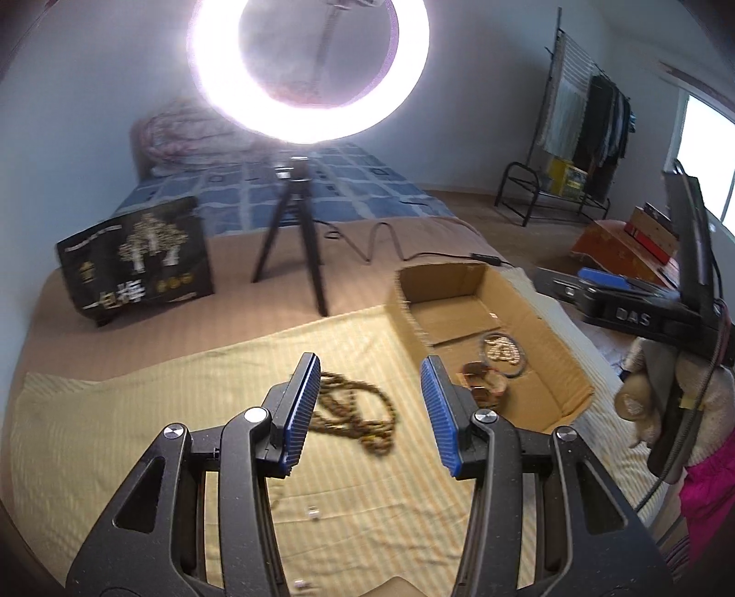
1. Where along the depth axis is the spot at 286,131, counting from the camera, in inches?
9.7
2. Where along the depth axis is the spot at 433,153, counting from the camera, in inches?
66.6
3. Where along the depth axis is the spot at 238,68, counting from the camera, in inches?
6.9
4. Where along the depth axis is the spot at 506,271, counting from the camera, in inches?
19.8
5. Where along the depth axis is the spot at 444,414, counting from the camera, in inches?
3.1
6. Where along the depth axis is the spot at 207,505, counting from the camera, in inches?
6.2
